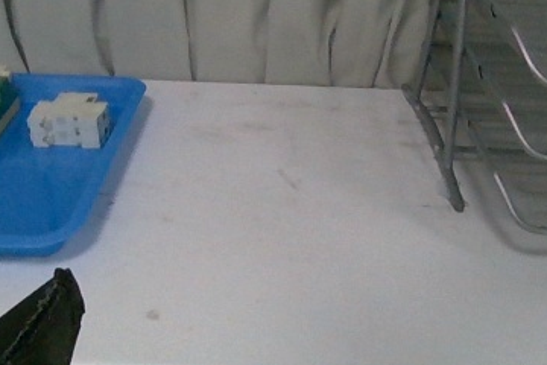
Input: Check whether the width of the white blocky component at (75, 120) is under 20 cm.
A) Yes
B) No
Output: A)
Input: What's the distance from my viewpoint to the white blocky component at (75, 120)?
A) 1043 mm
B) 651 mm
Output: B)
